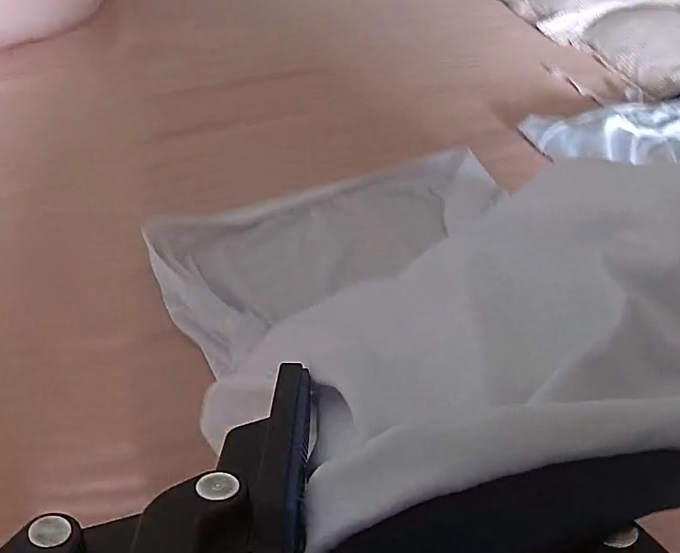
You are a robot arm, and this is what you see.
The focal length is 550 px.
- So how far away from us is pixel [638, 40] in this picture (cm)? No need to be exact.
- 63 cm
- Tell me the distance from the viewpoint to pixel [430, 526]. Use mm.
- 73 mm
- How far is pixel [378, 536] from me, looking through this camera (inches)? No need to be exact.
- 3 in
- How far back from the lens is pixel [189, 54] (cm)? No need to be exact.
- 60 cm
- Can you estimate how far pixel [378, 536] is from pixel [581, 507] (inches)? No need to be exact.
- 1 in
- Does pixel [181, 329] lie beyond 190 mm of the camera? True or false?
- True
